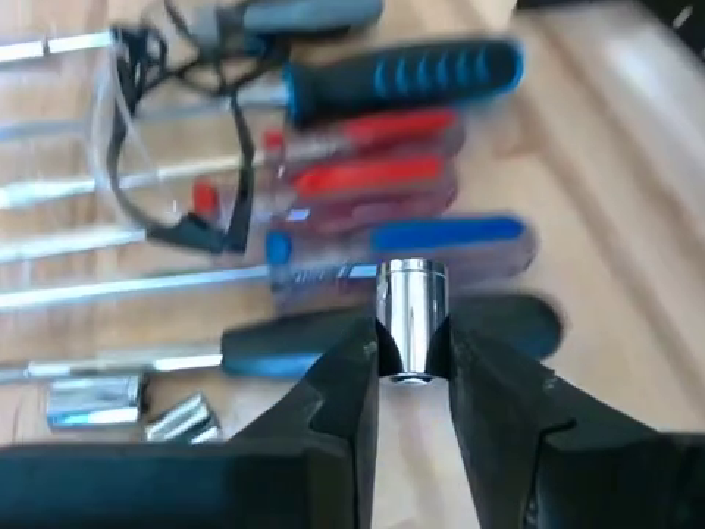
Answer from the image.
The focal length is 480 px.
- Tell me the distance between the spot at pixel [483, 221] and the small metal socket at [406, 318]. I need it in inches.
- 3.6 in
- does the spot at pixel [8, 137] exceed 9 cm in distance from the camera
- yes
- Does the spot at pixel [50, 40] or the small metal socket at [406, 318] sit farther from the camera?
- the spot at pixel [50, 40]
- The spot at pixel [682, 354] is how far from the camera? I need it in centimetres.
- 19.6 cm
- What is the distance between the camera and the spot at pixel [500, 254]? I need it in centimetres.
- 17.9 cm
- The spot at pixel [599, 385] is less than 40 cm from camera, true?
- yes
